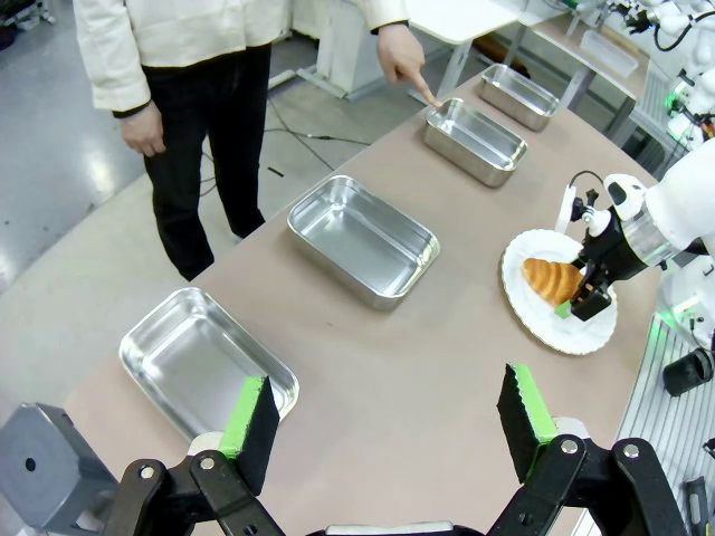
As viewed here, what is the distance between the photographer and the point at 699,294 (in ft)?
2.316

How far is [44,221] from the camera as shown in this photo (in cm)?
148.6

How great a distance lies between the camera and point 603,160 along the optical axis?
2.702 feet

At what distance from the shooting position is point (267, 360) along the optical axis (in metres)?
0.420

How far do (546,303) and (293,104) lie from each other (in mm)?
1934

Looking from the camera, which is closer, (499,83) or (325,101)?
(499,83)

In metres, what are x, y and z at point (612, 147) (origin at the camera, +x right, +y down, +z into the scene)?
(0.660, -0.326, 0.869)

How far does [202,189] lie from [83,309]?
74.8 centimetres

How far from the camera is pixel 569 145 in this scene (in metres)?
0.821

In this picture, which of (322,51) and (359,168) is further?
(322,51)

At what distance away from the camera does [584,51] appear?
4.054 ft

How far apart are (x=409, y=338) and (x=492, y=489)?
0.220 meters

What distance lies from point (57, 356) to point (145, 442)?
4.141ft

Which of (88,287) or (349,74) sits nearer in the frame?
(88,287)

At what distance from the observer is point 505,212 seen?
0.662m

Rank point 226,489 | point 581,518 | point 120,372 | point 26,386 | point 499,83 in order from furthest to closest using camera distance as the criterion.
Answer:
point 26,386 > point 499,83 > point 581,518 > point 120,372 > point 226,489

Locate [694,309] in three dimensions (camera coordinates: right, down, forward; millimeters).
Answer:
(807, 86, 728)

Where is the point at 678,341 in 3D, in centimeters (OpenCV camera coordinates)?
(79.1, 16.5, 76.5)

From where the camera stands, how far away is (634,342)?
572mm

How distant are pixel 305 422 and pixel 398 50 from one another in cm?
60.8

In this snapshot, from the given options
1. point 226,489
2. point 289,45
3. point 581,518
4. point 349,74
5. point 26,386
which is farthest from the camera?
point 289,45

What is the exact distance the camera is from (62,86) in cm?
196.5

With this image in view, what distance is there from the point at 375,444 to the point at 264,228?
325 millimetres
